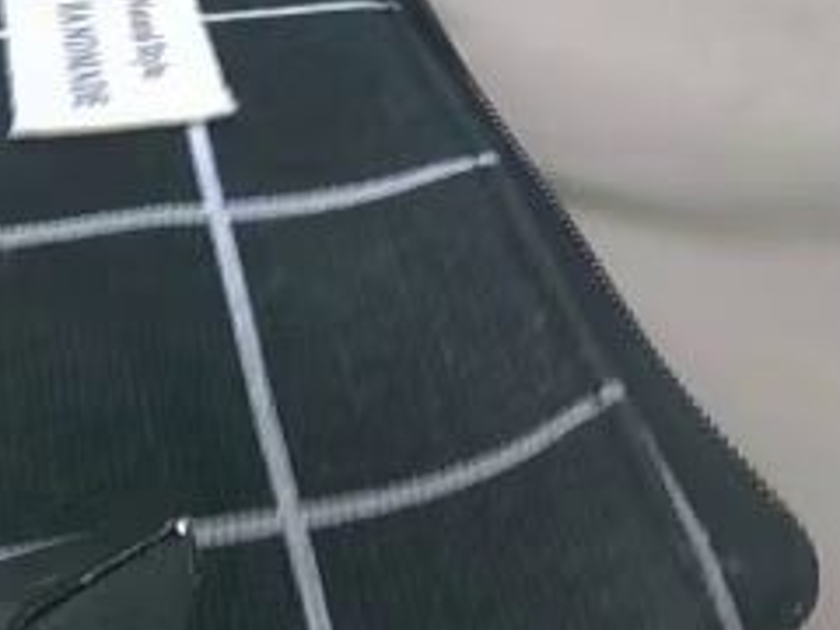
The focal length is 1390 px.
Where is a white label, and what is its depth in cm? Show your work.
Location: (110, 50)
Edge pixels: (8, 36), (199, 15)
Size in the image = √((199 − 8)² + (36 − 15)²) = 192 px
Actual size ≈ 2.3 cm
Depth = focal length × actual size / size in the image = 1390 × 2.3 / 192 = 16.7 cm
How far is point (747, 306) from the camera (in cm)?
16.2
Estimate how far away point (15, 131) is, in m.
0.151
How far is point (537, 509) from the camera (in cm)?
12.3
